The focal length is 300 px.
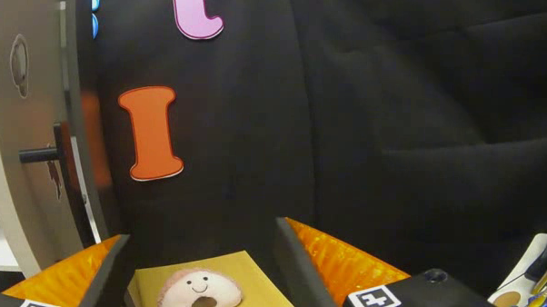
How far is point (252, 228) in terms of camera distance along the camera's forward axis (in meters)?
0.916

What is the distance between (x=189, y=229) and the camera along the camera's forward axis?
791 mm

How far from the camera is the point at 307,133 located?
975mm

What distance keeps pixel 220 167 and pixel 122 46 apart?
0.461 metres

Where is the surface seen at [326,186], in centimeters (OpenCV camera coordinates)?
(18.8, 13.2, 100.0)

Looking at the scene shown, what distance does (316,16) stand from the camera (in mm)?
869

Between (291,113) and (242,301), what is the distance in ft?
2.096

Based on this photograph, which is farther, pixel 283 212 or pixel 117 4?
pixel 283 212

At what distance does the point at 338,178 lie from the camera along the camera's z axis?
3.146 ft

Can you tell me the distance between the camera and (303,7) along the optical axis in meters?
0.888

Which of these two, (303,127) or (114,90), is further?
(303,127)

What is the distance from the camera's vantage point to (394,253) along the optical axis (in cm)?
83.5

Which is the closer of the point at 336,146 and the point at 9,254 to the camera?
the point at 9,254

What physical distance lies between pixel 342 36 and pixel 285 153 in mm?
456

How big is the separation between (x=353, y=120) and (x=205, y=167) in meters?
0.471

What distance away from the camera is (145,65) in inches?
25.45

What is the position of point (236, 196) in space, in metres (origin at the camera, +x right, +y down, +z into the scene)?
(-0.105, 0.148, 0.861)
